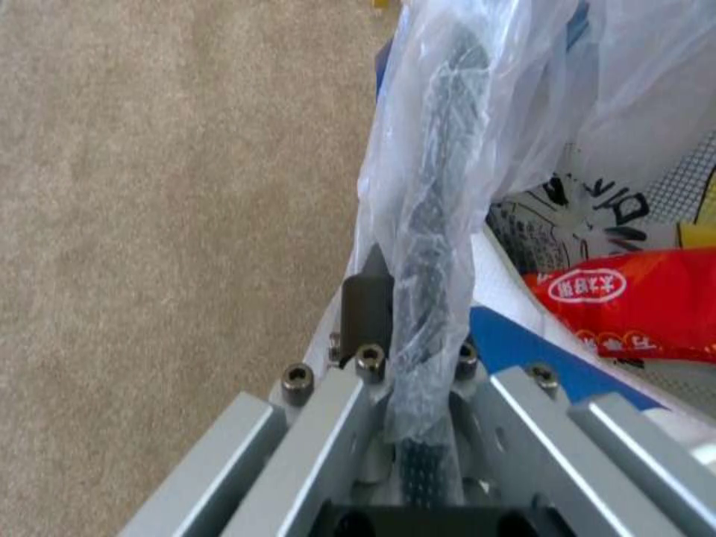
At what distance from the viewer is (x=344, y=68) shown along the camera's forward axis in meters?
0.566

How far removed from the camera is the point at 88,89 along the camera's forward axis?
507 millimetres

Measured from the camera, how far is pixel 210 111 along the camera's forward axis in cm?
51.9

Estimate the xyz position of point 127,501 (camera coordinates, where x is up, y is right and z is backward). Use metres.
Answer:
(-0.181, -0.241, -0.380)

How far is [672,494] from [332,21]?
0.629 m

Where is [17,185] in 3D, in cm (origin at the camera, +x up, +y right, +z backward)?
(8.2, -43.0, -45.9)

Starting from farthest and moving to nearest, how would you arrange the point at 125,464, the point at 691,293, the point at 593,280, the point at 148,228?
the point at 148,228, the point at 125,464, the point at 593,280, the point at 691,293

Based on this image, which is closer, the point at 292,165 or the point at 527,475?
the point at 527,475

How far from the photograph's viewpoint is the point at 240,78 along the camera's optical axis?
539mm

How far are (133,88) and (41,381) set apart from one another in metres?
0.310

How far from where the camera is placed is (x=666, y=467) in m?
0.066

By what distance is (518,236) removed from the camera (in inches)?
10.50

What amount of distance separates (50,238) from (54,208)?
3.1 centimetres

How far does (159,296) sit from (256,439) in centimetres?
42.4

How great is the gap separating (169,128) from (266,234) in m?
0.183

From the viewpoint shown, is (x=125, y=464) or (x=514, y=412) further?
(x=125, y=464)

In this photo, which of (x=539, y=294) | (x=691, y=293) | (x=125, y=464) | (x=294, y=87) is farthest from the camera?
(x=294, y=87)

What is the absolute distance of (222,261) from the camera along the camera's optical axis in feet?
1.511

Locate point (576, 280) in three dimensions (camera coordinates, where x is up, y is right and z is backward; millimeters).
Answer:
(-4, 134, -223)

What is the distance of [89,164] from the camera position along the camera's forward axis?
477mm

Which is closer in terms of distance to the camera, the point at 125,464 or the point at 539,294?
the point at 539,294

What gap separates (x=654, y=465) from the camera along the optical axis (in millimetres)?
67

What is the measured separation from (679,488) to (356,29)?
620mm
